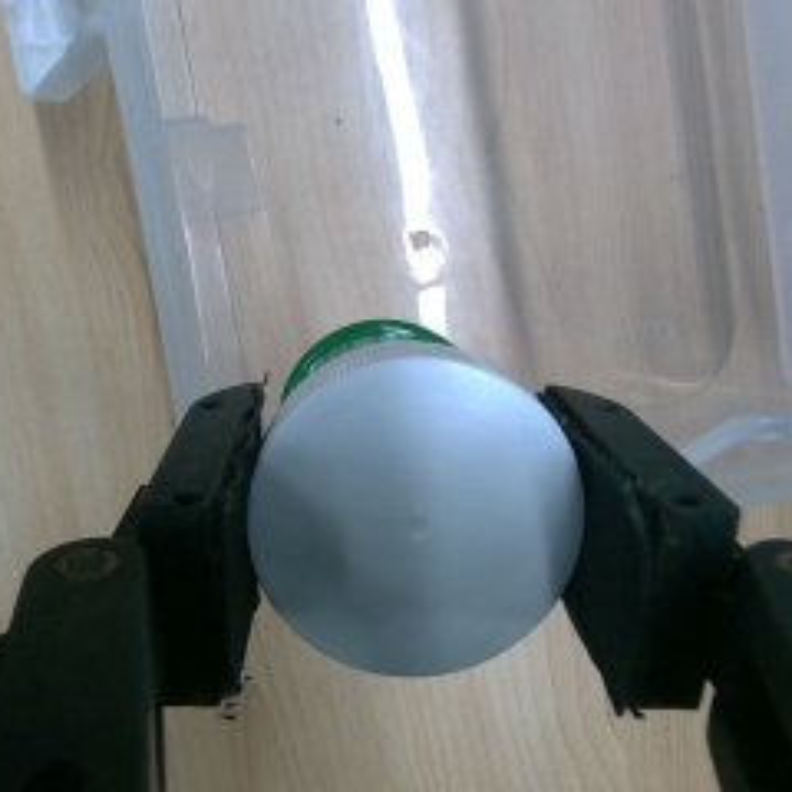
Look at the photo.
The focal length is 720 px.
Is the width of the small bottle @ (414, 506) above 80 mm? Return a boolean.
False

